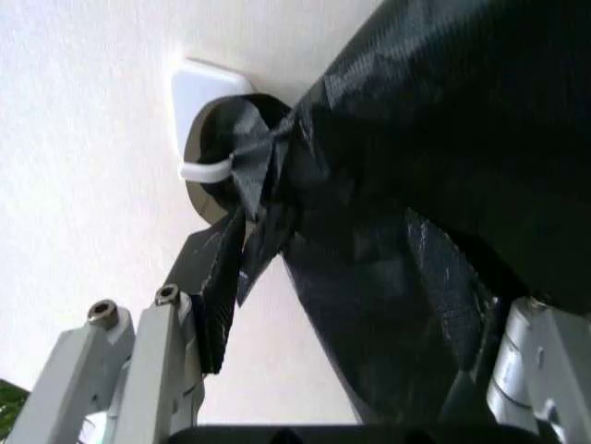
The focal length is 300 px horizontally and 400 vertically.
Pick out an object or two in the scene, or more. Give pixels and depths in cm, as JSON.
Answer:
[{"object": "white wall hook", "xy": [207, 172], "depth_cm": 14.7}]

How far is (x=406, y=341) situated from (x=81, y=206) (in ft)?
0.846

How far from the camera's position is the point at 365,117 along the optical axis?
122 mm

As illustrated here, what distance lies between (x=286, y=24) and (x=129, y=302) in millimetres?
253

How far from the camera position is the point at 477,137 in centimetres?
12.3

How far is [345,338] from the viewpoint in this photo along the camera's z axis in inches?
6.85

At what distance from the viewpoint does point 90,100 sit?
192 millimetres

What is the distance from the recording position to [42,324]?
1.212ft

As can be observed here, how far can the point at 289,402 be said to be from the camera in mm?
299

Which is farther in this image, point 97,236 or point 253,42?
point 97,236

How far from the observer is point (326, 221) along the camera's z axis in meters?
0.149

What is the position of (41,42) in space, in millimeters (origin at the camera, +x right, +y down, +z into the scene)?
(-154, -84, 182)

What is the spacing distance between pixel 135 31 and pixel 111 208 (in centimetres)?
11.7

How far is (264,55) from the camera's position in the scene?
14.9 cm

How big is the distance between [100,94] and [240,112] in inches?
4.37

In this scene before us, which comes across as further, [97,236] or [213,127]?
[97,236]

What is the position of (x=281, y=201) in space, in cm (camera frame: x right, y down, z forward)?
(-0.6, -0.9, 14.5)
